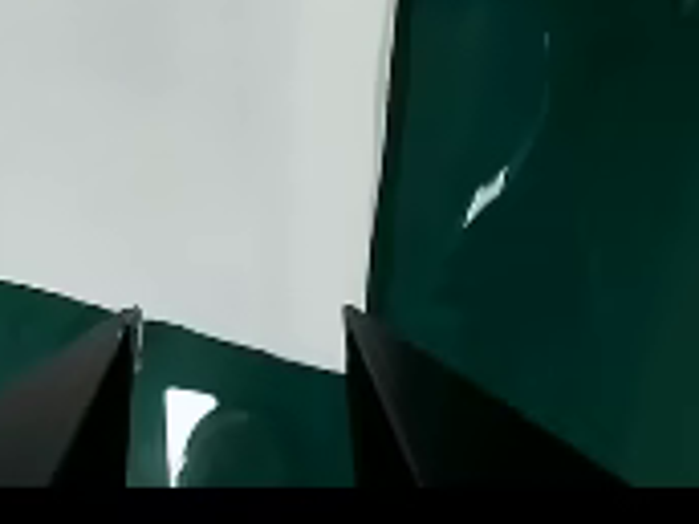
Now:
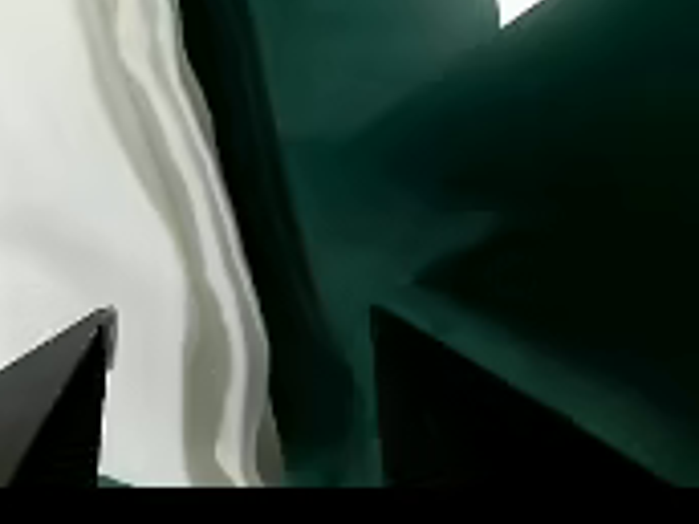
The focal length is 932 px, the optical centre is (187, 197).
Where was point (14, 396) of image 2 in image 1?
on the gripper
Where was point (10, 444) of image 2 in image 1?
on the gripper
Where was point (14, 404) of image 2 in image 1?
on the gripper
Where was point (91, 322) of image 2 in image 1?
on the gripper
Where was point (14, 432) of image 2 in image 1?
on the gripper
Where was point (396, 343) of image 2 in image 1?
on the gripper
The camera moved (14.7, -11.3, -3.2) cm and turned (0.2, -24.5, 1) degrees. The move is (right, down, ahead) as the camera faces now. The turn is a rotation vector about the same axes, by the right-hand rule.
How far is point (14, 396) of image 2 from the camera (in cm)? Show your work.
Same point in image 1: it moves with the camera, so can't triangulate
Depth ~ 12.7 cm
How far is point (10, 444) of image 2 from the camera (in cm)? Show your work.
Same point in image 1: it moves with the camera, so can't triangulate
Depth ~ 11.6 cm
